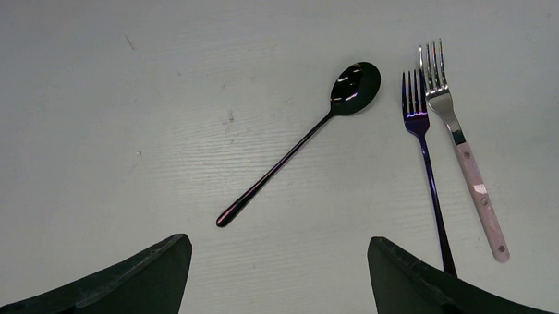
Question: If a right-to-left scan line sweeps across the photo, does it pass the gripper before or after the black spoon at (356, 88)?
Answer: after

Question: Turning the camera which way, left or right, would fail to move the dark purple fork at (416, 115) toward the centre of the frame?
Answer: left

